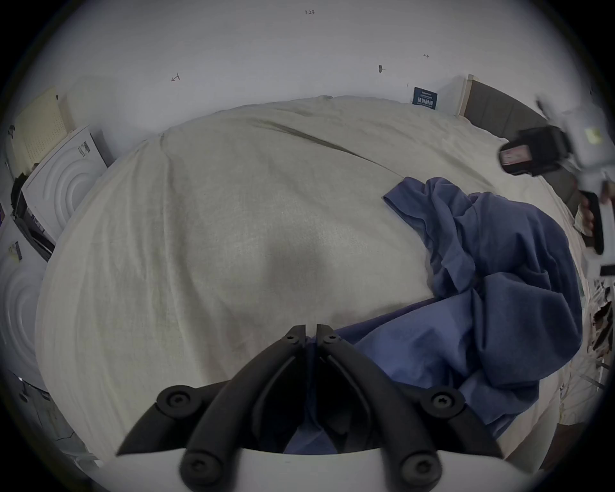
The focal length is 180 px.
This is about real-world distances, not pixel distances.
How far is the point at column 394, row 118 located from the point at column 266, row 207? No need to be exact.

50 centimetres

Depth ordering question: the point at column 266, row 207 in front of the point at column 394, row 118 relative to the camera? Yes or no?

Yes

Of the point at column 230, row 217 and the point at column 296, row 350, which sits deeper in the scene?

The point at column 230, row 217

How far is the point at column 237, row 262 located from the point at column 230, row 217? No need to be exact.

6 centimetres

